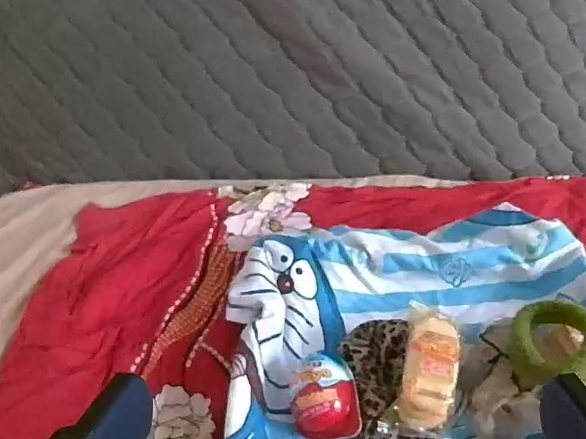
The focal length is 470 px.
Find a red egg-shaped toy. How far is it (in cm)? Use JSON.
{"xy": [325, 406], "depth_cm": 29.6}
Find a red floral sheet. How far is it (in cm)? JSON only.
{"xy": [94, 314], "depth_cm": 38.3}
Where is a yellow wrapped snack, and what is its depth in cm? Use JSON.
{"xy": [430, 378], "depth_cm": 30.2}
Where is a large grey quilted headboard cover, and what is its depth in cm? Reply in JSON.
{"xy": [396, 12], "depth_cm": 53.7}
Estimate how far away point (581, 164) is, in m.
0.655
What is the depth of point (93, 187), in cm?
56.8
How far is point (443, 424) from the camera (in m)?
0.302
